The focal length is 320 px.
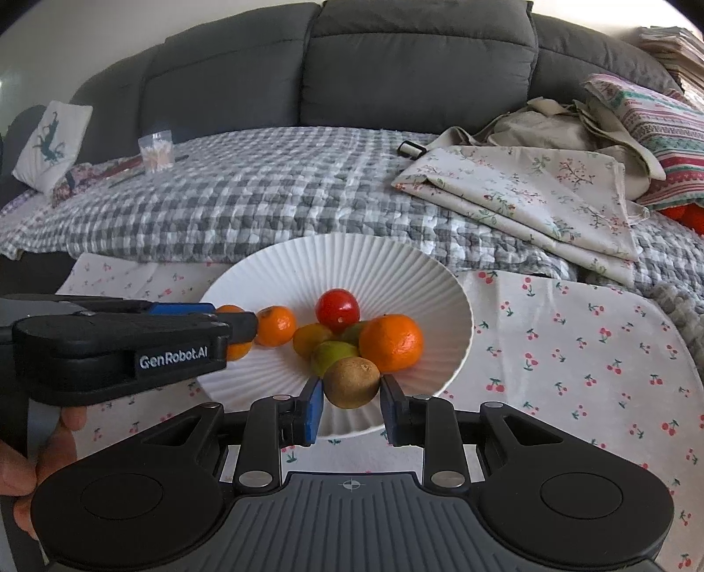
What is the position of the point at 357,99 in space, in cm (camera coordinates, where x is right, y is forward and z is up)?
(1.0, 67.0, 48.3)

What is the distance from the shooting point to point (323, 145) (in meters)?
0.570

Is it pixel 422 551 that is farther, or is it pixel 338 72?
pixel 338 72

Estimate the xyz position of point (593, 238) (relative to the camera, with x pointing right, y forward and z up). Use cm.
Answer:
(26.5, 28.6, 7.2)

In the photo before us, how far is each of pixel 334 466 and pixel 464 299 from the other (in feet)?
0.497

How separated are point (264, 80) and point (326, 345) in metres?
0.819

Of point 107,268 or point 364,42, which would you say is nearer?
point 107,268

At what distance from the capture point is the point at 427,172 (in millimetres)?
354

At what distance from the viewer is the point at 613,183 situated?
0.324 m

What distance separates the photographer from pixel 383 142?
1.962 feet

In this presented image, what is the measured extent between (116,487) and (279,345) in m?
0.209

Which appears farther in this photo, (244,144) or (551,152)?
(244,144)

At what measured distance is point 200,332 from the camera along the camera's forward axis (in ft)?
0.390

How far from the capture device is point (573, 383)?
0.212m

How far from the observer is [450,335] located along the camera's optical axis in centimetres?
22.2

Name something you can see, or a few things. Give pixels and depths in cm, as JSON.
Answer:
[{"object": "red tomato", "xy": [337, 308], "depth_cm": 24.9}, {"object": "white ribbed bowl", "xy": [307, 263], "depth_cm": 30.9}, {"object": "brown kiwi", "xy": [352, 381], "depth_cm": 12.9}]

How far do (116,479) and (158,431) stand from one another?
0.024 m

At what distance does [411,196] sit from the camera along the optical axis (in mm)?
357
